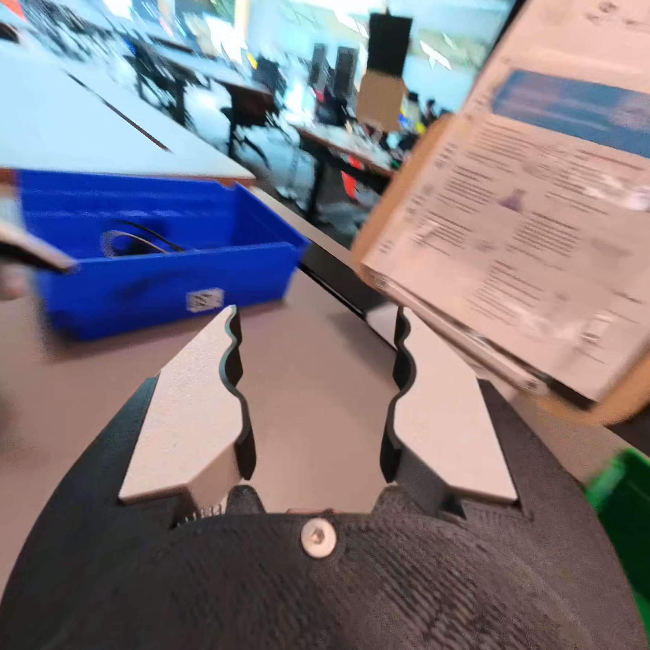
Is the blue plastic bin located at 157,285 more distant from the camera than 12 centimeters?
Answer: yes
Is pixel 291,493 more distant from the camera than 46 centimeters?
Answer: no
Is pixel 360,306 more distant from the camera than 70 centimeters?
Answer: no
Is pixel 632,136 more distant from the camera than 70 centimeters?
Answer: no
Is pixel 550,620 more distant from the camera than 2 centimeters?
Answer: yes
